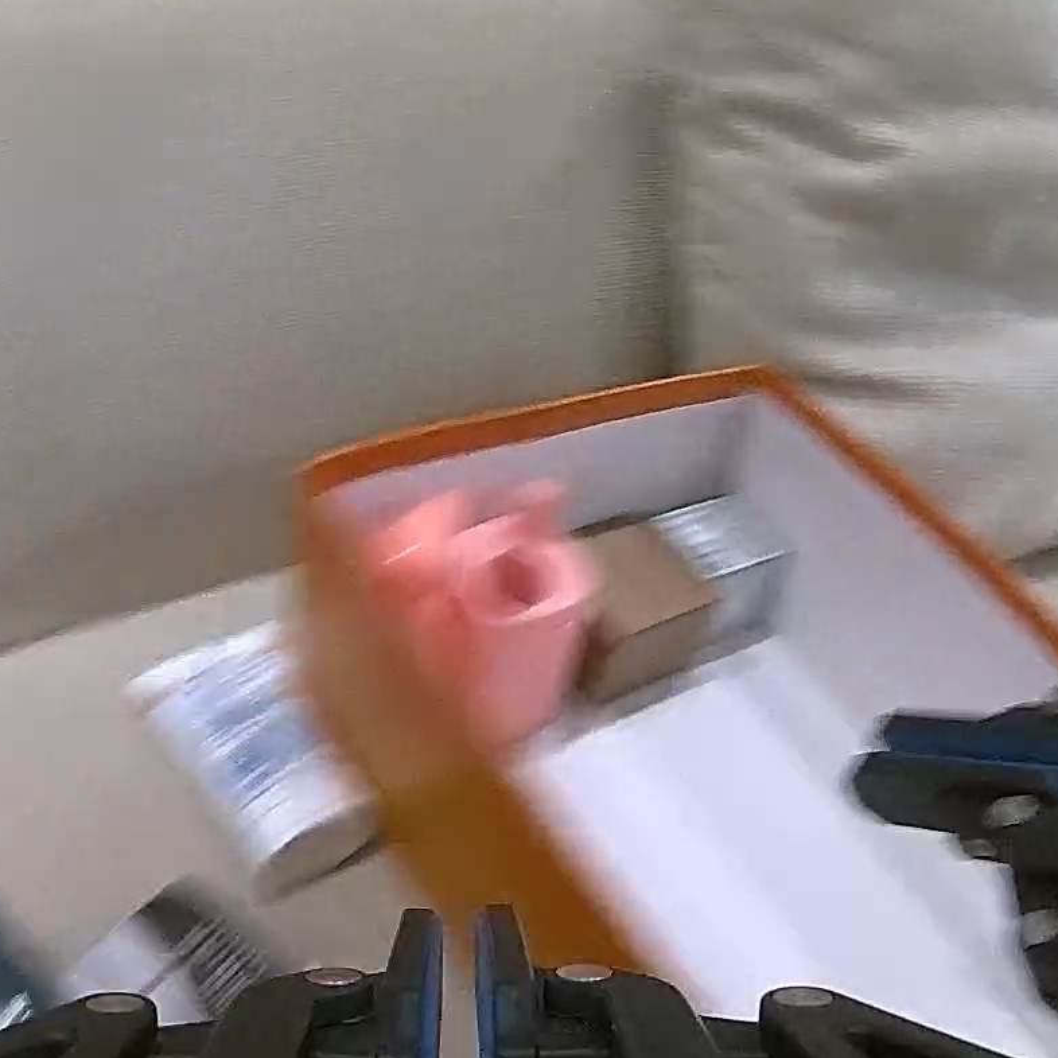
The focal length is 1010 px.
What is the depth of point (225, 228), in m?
0.362
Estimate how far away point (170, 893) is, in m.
0.306
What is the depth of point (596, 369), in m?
0.472
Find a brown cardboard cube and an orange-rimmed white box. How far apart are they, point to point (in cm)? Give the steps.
Brown cardboard cube: at (654, 603), depth ≈ 38.7 cm
Orange-rimmed white box: at (684, 835), depth ≈ 36.9 cm
Gap across the image ≈ 8.8 cm
Depth gap = 38.7 − 36.9 = 1.8 cm
Straight-line distance = √(gap across the image² + depth gap²) = √(8.8² + 1.8²) = 9.0 cm
